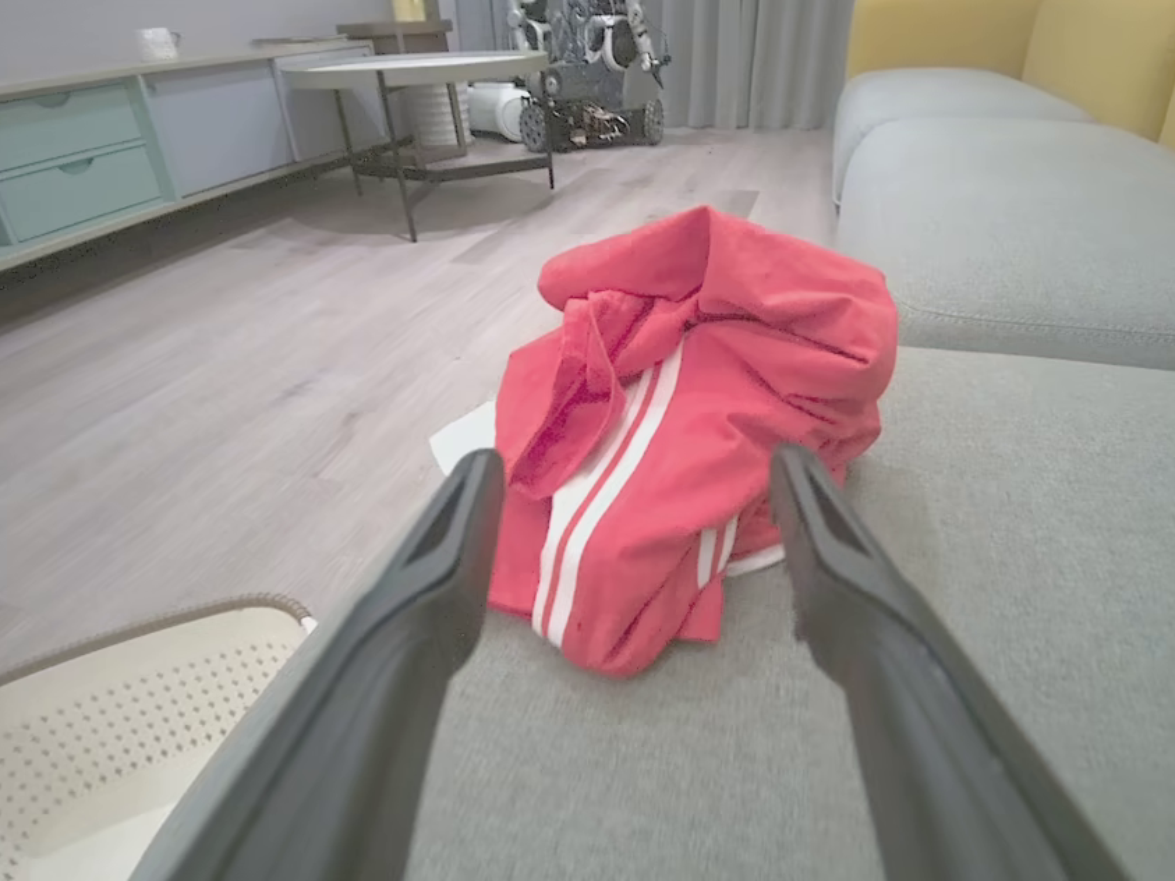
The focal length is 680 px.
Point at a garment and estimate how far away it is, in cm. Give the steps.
Position in the image: (715, 356)
Opposite edges: (596, 669), (754, 226)
Size in the image = sqrt((754 - 596)**2 + (669 - 226)**2) = 470 px
Real size ~ 18.3 cm
Distance from the camera = focal length * real size / size in the image = 680 * 18.3 / 470 = 26.5 cm
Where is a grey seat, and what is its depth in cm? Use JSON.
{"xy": [1061, 244], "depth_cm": 66.9}
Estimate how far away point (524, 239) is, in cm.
194.1
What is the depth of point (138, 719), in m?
0.572
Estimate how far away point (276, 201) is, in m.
2.431
